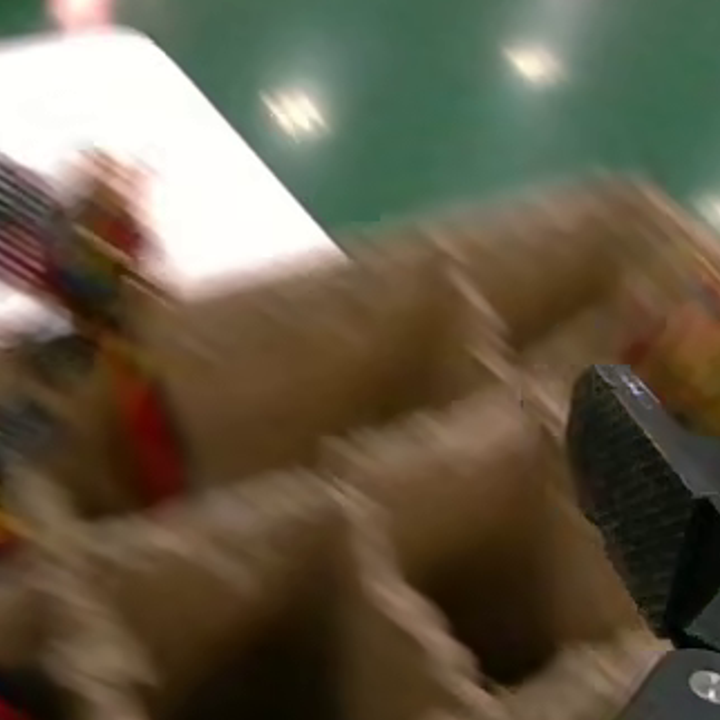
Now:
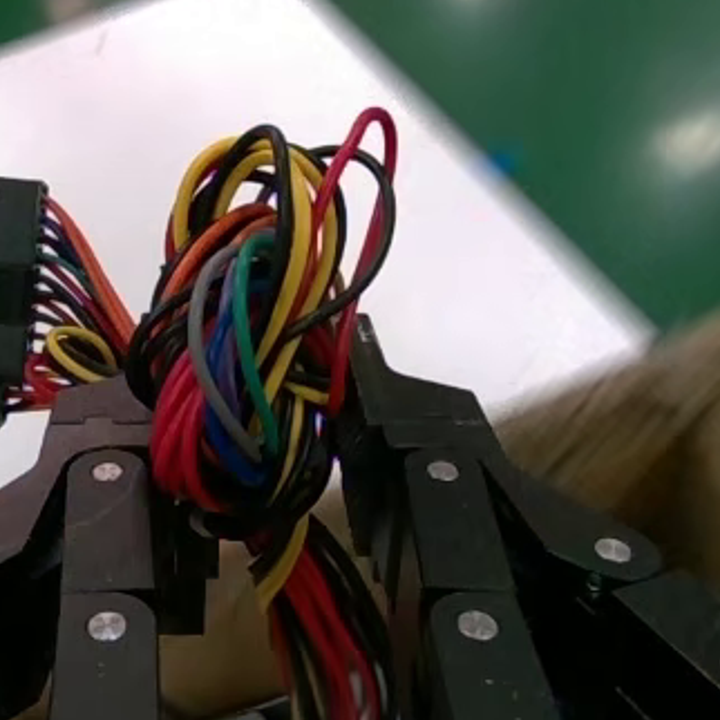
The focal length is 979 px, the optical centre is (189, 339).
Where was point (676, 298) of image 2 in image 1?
hidden
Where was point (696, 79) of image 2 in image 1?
[481, 209]
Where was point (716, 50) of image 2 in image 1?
[499, 188]
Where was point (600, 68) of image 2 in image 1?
[404, 189]
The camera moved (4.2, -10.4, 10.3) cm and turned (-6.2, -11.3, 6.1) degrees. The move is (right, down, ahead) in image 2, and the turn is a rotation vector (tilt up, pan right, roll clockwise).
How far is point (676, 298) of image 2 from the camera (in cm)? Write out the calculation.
Match in image 1: hidden, so can't triangulate
Depth by eye: about 151.9 cm
